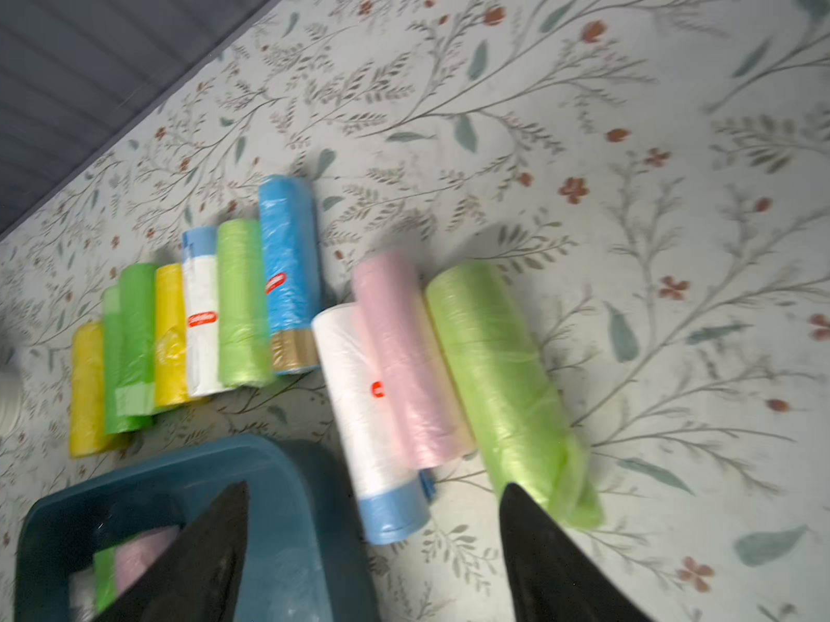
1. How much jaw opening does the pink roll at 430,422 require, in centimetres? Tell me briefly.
Width-wise, the pink roll at 430,422 comes in at 3.9 centimetres.
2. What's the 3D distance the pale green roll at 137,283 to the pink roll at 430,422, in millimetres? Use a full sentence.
The 3D distance between the pale green roll at 137,283 and the pink roll at 430,422 comes to 334 millimetres.
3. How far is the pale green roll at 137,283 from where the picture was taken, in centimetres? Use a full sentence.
Measured from the camera, the pale green roll at 137,283 is 36.3 centimetres away.
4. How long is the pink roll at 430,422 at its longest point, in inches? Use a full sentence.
The estimate for the length of the pink roll at 430,422 is 5.0 inches.
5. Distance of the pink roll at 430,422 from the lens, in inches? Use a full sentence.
From where the picture was taken, the pink roll at 430,422 is about 7.9 inches away.
